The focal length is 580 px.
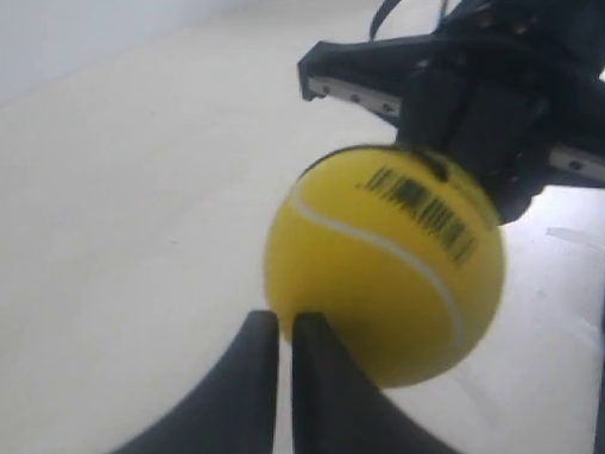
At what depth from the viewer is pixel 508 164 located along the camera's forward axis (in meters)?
0.215

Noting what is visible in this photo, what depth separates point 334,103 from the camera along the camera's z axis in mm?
772

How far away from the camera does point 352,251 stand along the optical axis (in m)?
0.132

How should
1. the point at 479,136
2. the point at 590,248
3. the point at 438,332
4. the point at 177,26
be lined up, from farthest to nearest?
the point at 177,26 > the point at 590,248 > the point at 479,136 > the point at 438,332

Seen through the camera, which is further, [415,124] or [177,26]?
[177,26]

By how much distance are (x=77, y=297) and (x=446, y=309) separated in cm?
38.9

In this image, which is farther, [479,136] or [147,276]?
[147,276]

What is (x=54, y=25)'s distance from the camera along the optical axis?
2.541ft

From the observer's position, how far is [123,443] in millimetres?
358

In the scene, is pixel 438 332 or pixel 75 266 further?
pixel 75 266

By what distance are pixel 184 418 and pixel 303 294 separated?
6.2 cm

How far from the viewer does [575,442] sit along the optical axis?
0.371m

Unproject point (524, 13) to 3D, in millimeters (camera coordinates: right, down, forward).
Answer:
(82, -79, 219)

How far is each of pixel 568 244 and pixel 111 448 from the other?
0.417 m

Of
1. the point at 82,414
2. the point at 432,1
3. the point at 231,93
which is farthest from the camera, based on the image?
the point at 432,1

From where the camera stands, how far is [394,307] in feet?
0.432

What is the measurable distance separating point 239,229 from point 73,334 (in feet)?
0.567

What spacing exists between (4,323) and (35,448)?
0.117 meters

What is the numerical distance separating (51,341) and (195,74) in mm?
520

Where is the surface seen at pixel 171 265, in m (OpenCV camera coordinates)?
(-0.111, 0.033, 0.493)

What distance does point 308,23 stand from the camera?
105.8cm

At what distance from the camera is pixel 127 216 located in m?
0.550

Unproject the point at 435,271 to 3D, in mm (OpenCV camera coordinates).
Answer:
(30, 10, 132)
